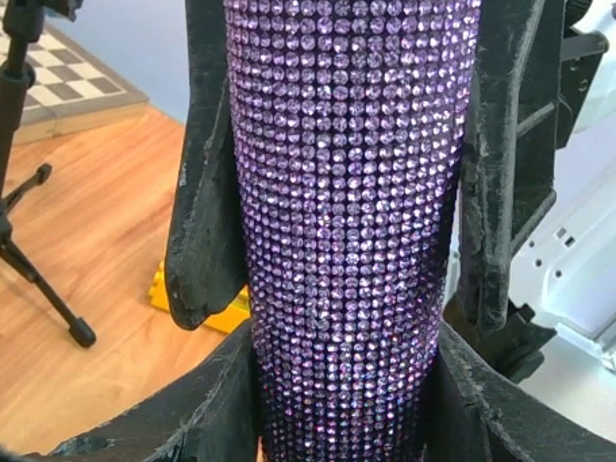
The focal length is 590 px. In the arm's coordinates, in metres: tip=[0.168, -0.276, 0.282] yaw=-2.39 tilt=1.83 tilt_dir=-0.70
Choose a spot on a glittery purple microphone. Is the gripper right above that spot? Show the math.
Glittery purple microphone: pixel (350, 12)
Where the gripper would land: (345, 333)
Offset right in the image ≈ -0.035 m
Offset up in the image ≈ -0.030 m (as if seen from straight overhead; perspective puts the point's pixel above the landing spot)
Image right, in the arm's axes = (cos(yaw), sin(yaw)) = (cos(-2.39), sin(-2.39)) = (-0.731, -0.683)
Image up, in the arm's axes = (-sin(yaw), cos(yaw)) = (0.683, -0.731)
Move = offset right × image right + offset up × image up = -0.035 × (-0.731, -0.683) + (-0.030) × (0.683, -0.731) = (0.005, 0.046) m
Target = tip + move = (0.168, -0.276) + (0.005, 0.046) = (0.173, -0.230) m
Length of the move = √(0.005² + 0.046²) = 0.046 m
Lined up (within 0.02 m)? 0.046 ≥ 0.02, so no
